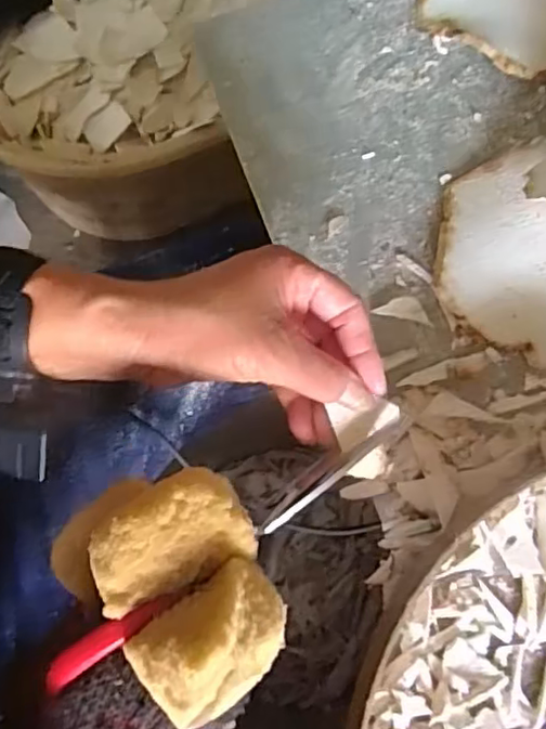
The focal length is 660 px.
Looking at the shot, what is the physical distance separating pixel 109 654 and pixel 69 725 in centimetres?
2.5

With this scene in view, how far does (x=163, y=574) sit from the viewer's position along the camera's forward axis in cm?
24.6

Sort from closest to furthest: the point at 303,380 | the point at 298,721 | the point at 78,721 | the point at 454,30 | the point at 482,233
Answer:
the point at 78,721
the point at 303,380
the point at 482,233
the point at 454,30
the point at 298,721

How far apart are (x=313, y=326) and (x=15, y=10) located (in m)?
0.77

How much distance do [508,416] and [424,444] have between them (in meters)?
0.05

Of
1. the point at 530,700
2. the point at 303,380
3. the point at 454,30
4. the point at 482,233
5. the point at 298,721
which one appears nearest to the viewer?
the point at 303,380

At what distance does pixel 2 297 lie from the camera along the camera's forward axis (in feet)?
0.89

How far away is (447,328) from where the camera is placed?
0.40m

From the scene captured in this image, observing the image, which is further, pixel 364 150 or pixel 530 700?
pixel 364 150

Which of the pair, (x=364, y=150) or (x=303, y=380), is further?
(x=364, y=150)

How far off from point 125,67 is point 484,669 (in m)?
0.74

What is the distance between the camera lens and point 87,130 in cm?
80.0

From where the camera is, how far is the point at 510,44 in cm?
44.9

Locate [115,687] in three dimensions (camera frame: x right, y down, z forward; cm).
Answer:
(-5.6, 11.3, 24.8)

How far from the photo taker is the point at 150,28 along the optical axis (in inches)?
31.25

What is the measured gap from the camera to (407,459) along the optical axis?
1.205ft

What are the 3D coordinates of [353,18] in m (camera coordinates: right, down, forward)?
(0.060, -0.256, 0.467)

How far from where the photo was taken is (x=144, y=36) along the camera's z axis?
794mm

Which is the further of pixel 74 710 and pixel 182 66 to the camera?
pixel 182 66

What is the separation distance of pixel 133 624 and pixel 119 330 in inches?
4.43

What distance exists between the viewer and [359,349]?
1.041 ft

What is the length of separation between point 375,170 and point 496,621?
0.27 meters

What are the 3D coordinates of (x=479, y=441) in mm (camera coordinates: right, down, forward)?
(114, 41, 375)
